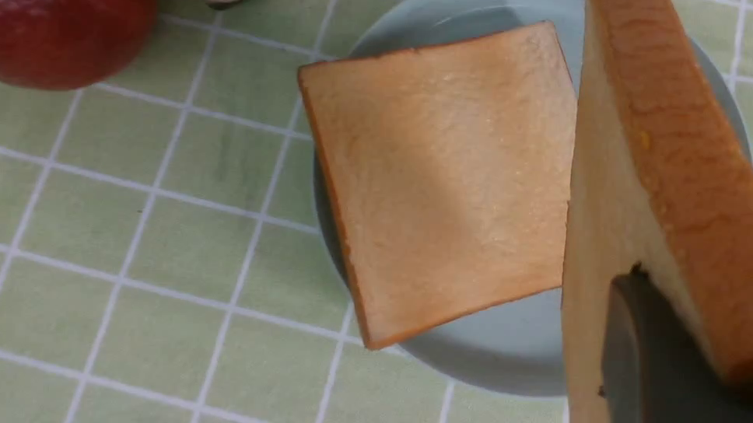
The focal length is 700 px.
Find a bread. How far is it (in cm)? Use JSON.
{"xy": [442, 120], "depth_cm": 28.3}
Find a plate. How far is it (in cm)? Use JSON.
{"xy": [494, 350], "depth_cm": 29.2}
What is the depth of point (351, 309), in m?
0.300
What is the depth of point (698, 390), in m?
0.079
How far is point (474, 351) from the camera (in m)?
0.291
